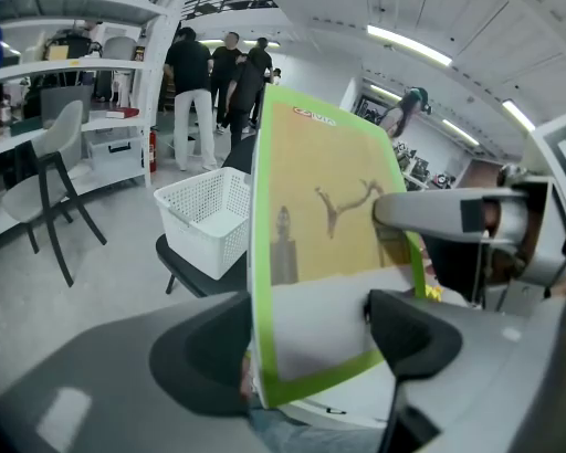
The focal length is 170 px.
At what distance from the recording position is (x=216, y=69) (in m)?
1.960

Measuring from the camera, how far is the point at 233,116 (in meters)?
1.818

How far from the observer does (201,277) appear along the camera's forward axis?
19.63 inches

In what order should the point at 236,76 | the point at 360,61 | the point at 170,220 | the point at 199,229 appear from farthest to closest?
the point at 360,61 > the point at 236,76 > the point at 170,220 > the point at 199,229

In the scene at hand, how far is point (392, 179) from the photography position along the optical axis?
14.3 cm

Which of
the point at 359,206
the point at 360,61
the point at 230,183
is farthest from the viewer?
the point at 360,61

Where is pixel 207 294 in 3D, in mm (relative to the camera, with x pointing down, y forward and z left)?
(200, 468, 224)

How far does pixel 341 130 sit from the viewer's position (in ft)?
0.455

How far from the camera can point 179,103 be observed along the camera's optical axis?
137.0cm

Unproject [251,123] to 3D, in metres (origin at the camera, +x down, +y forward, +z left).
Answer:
(-2.615, 3.810, 0.877)

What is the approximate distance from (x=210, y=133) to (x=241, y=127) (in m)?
0.421

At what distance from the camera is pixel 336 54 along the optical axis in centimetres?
266.7

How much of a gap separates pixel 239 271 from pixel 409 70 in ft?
15.084

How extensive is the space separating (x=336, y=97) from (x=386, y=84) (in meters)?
1.648

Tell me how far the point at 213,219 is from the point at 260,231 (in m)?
0.666

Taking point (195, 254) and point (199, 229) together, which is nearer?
point (199, 229)

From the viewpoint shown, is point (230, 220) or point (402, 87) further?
point (402, 87)

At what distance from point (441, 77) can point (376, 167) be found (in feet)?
13.749

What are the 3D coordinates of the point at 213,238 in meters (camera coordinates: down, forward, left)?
(0.027, 0.370, 0.155)

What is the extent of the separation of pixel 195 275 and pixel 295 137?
0.520 meters

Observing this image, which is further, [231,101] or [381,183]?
[231,101]

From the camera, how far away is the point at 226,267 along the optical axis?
0.515 meters

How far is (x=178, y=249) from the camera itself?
504 millimetres
